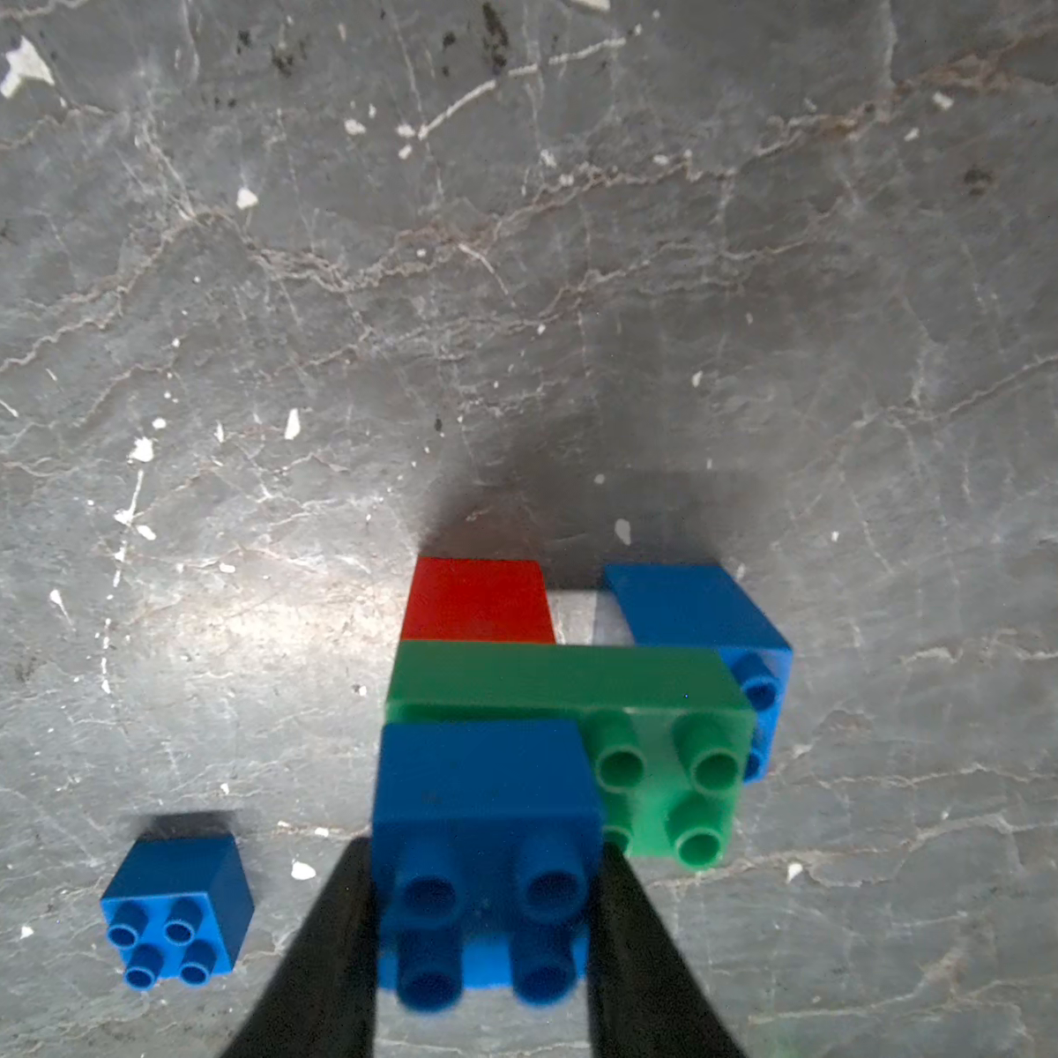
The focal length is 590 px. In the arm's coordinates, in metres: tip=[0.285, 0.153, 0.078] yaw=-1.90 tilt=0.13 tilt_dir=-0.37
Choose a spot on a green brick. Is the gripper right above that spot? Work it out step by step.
Green brick: at (658, 707)
Spot straight below the gripper: (493, 868)
Error right in the image: about 0.028 m
Error up in the image: about 0.020 m
Image right, in the arm's axes = (cos(yaw), sin(yaw)) = (cos(-1.90), sin(-1.90)) = (-0.323, -0.946)
Image up, in the arm's axes = (-sin(yaw), cos(yaw)) = (0.946, -0.323)
Move = error right * image right + error up * image up = 0.028 * (-0.323, -0.946) + 0.020 * (0.946, -0.323) = (0.010, -0.033) m
Goal = tip + move = (0.285, 0.153) + (0.010, -0.033) = (0.295, 0.120) m
Distance to move = sqrt(0.010^2 + (-0.033)^2) = 0.034 m
Lined up (within 0.02 m)? 0.034 >= 0.02, so no
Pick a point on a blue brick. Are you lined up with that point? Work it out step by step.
Blue brick: at (176, 897)
Spot straight below the gripper: (493, 868)
Error right in the image: about -0.089 m
Error up in the image: about -0.067 m
Image right, in the arm's axes = (cos(yaw), sin(yaw)) = (cos(-1.90), sin(-1.90)) = (-0.323, -0.946)
Image up, in the arm's axes = (-sin(yaw), cos(yaw)) = (0.946, -0.323)
Move = error right * image right + error up * image up = -0.089 * (-0.323, -0.946) + (-0.067) * (0.946, -0.323) = (-0.035, 0.106) m
Goal = tip + move = (0.285, 0.153) + (-0.035, 0.106) = (0.250, 0.259) m
Distance to move = sqrt((-0.035)^2 + 0.106^2) = 0.112 m
Lined up (within 0.02 m)? 0.112 >= 0.02, so no
